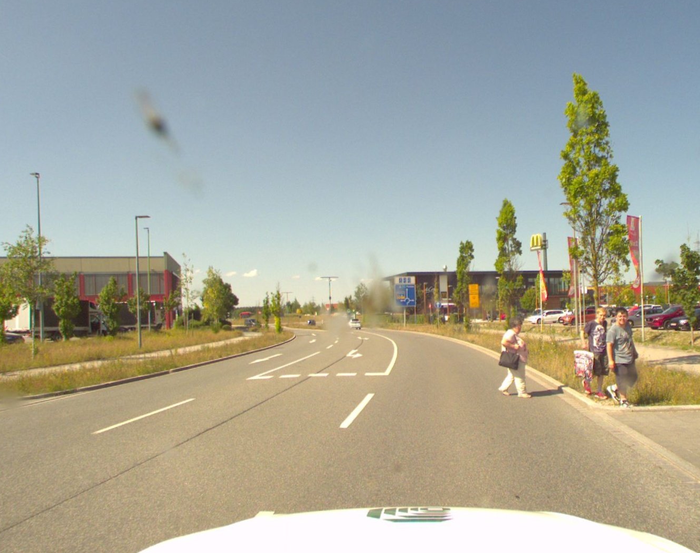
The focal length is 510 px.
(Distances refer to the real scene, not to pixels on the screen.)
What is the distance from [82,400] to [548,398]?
32.3 ft

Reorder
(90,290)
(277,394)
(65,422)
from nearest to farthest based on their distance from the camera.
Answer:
(65,422), (277,394), (90,290)

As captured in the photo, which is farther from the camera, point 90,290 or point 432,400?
point 90,290

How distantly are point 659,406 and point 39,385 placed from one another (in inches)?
521

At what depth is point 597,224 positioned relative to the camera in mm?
12463

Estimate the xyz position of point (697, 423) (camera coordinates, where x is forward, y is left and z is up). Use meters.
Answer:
(6.17, -4.58, -1.90)

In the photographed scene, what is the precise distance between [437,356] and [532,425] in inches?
460

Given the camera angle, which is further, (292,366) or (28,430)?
(292,366)

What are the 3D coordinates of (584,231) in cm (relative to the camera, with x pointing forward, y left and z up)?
(1232, -589, 111)

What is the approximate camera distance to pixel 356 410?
820 centimetres

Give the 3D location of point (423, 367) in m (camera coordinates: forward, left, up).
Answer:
(14.58, -2.19, -2.63)

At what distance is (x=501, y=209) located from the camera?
23186mm

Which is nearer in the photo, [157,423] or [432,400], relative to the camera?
[157,423]

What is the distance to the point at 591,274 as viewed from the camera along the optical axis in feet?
39.7

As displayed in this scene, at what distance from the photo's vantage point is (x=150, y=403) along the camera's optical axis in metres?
10.3

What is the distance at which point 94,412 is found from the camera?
963 centimetres

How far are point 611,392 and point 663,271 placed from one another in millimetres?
18119

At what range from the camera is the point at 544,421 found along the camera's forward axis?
6.83 m

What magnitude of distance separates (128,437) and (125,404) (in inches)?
147

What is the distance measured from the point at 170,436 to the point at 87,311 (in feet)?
134

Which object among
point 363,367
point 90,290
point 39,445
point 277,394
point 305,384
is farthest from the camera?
point 90,290

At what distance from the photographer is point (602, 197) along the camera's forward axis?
38.1ft

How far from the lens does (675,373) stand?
971 cm
